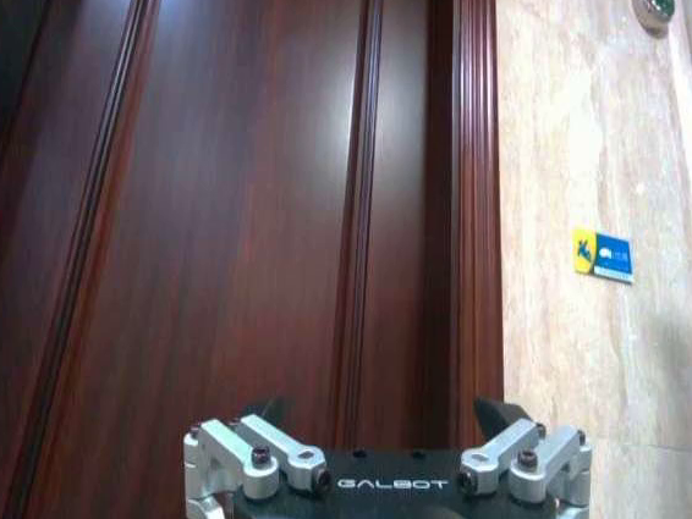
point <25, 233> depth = 57.7 centimetres.
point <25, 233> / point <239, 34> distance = 41.3 centimetres.
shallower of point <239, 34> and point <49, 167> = Point <49, 167>.
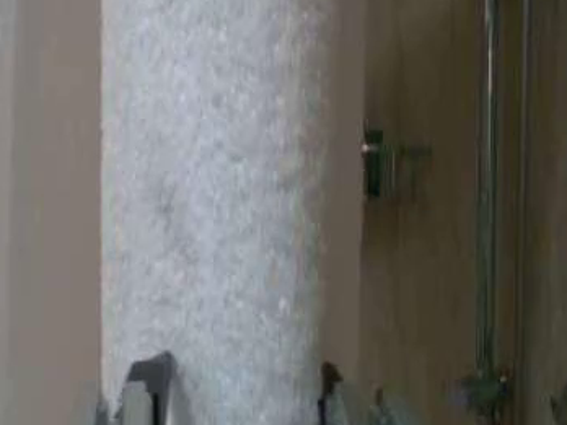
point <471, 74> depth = 94.1 centimetres.
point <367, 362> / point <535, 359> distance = 31.8 centimetres.
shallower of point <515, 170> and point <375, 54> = Point <515, 170>.
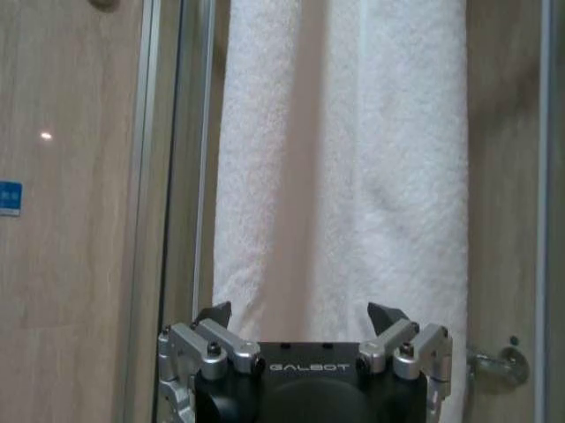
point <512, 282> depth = 77.2 centimetres.
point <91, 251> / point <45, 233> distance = 10.1 centimetres.
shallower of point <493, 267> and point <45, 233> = Point <45, 233>.
